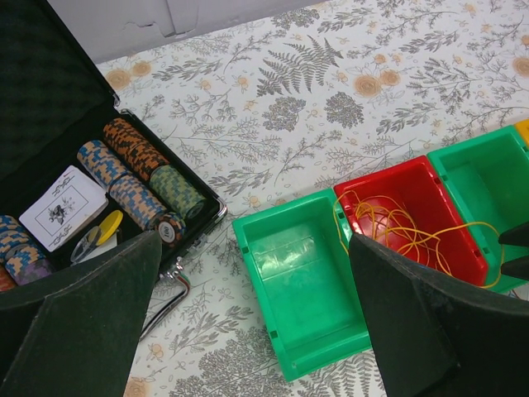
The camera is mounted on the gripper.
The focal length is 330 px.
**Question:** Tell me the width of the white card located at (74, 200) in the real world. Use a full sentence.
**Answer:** Measured across, the white card located at (74, 200) comes to 3.7 inches.

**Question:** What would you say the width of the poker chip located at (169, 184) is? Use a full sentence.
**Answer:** A grasp on the poker chip located at (169, 184) requires a jaw opening of about 1.4 inches.

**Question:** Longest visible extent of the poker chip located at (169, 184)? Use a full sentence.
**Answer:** Lengthwise, the poker chip located at (169, 184) comes in at around 3.0 inches.

